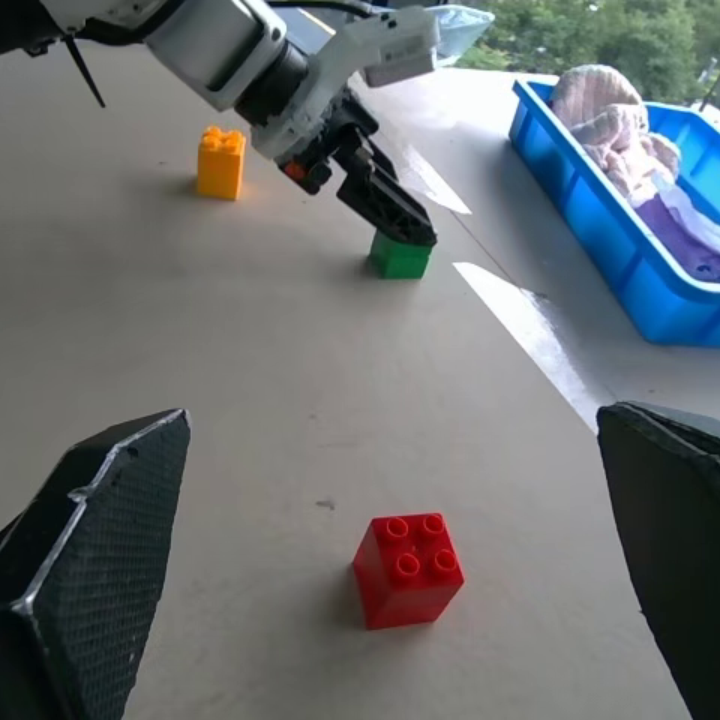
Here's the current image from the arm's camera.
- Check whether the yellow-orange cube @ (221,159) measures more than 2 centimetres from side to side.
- Yes
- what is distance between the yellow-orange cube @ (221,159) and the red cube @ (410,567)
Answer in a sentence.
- The distance of the yellow-orange cube @ (221,159) from the red cube @ (410,567) is about 30.2 centimetres.
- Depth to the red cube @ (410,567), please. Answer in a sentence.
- The red cube @ (410,567) is at a depth of 21.6 centimetres.
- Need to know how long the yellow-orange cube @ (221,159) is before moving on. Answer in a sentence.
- Physically, the yellow-orange cube @ (221,159) is about 4.6 centimetres in length.
